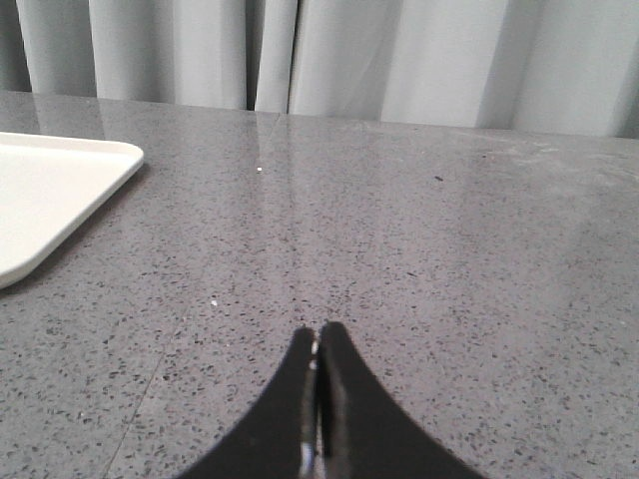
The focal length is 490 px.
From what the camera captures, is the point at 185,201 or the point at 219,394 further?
the point at 185,201

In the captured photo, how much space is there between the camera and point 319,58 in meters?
0.586

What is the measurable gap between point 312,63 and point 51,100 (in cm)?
31.3

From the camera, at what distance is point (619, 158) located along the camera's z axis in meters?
0.537

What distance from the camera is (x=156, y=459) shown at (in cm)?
17.7

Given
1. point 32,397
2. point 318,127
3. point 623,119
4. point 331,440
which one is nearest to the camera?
point 331,440

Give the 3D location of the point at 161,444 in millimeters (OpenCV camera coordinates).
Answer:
(-57, 80, 183)

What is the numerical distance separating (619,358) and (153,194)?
12.49 inches

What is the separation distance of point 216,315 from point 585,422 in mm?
173

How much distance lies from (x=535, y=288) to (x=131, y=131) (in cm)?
41.0

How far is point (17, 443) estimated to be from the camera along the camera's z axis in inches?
7.07

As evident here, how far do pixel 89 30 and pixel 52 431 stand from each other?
57.5 cm

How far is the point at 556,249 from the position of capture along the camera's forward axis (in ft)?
1.113

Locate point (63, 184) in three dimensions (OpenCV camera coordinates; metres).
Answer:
(-0.191, -0.033, 0.375)

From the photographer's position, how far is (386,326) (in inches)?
9.95

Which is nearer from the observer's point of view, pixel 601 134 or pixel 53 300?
pixel 53 300

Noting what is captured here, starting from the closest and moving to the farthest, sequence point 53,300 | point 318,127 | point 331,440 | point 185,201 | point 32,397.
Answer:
point 331,440, point 32,397, point 53,300, point 185,201, point 318,127

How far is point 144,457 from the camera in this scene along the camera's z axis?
0.178 metres

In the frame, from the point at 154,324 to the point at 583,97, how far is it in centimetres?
58.6

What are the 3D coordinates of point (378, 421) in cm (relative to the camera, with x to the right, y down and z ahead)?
(0.9, 2.9, 7.4)

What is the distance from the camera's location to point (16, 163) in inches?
15.96

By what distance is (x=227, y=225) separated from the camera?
0.340m

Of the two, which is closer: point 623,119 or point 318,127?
point 318,127
